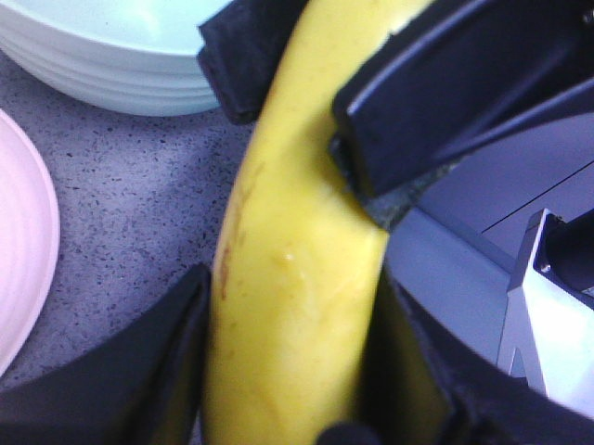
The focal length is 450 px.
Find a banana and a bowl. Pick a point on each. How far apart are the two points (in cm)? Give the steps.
Banana: at (300, 255), depth ≈ 9.2 cm
Bowl: at (121, 56), depth ≈ 18.0 cm
Offset in the image plane ≈ 9.8 cm
Depth offset = 18.0 − 9.2 = 8.8 cm
Distance = √(offset in the image plane² + depth offset²) = √(9.8² + 8.8²) = 13.2 cm
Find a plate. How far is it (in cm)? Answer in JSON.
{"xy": [30, 217], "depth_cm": 21.1}
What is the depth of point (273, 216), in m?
0.094
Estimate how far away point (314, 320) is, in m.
0.093
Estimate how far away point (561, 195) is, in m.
1.200
